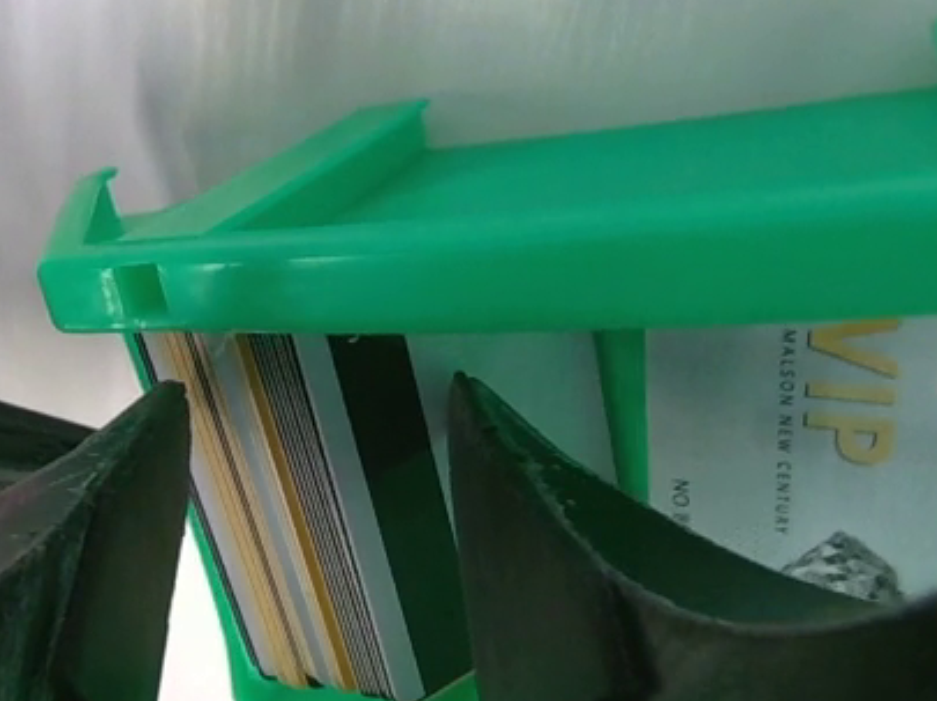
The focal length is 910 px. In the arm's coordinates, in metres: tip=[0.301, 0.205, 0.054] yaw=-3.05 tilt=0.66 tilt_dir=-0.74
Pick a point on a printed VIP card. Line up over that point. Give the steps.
Printed VIP card: pixel (827, 433)
Spot straight below the gripper: (319, 399)
Gap right in the picture ≈ 0.075 m
Gap up in the picture ≈ -0.001 m
Picture right, in the arm's axes = (cos(yaw), sin(yaw)) = (cos(-3.05), sin(-3.05)) = (-0.996, -0.091)
Picture up, in the arm's axes = (-sin(yaw), cos(yaw)) = (0.091, -0.996)
Move = gap right · picture right + gap up · picture up = 0.075 · (-0.996, -0.091) + (-0.001) · (0.091, -0.996) = (-0.075, -0.006) m
Target = tip + move = (0.301, 0.205) + (-0.075, -0.006) = (0.226, 0.199) m
Distance to move = √((-0.075)² + (-0.006)²) = 0.075 m
Lined up before moving (within 0.02 m)? 0.075 ≥ 0.02, so no
